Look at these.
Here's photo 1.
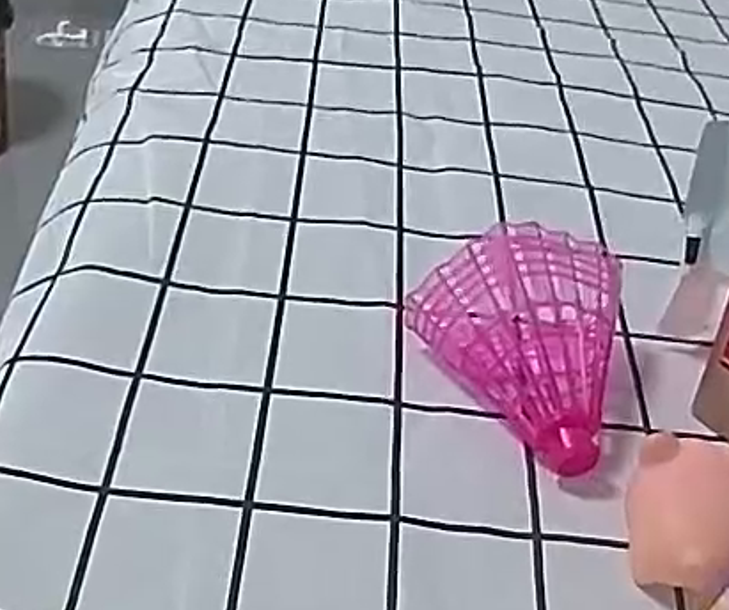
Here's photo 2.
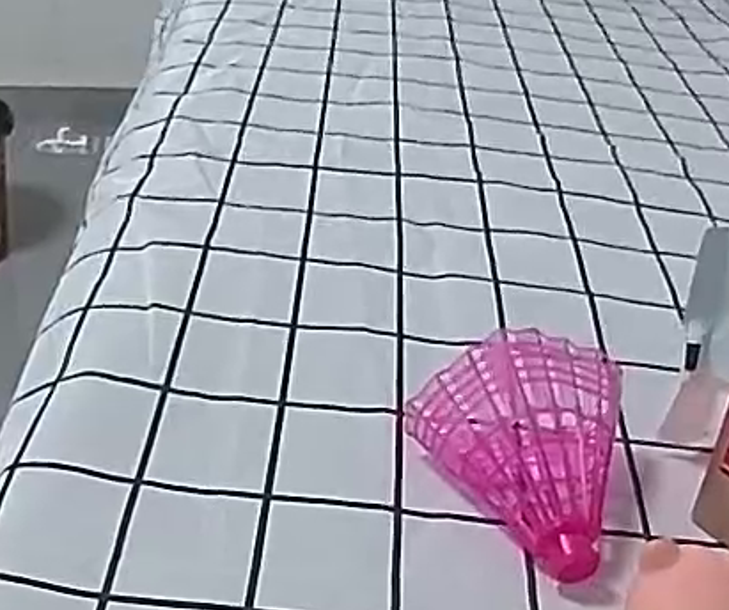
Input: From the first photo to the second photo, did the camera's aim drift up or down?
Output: up
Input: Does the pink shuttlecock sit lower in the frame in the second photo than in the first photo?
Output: yes
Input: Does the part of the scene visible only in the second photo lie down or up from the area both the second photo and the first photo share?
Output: up
